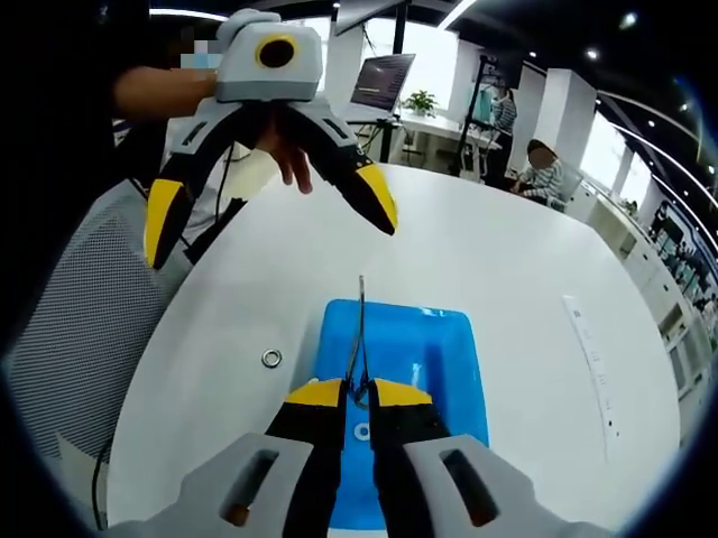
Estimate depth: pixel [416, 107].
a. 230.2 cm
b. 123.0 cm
a
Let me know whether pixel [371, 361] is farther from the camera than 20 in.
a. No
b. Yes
a
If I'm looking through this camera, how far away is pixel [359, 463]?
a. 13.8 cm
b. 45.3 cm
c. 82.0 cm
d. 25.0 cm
a
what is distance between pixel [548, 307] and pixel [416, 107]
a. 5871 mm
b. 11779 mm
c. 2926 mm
c
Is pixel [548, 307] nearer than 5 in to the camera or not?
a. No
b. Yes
a
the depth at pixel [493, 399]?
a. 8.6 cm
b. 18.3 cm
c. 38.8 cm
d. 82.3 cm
b
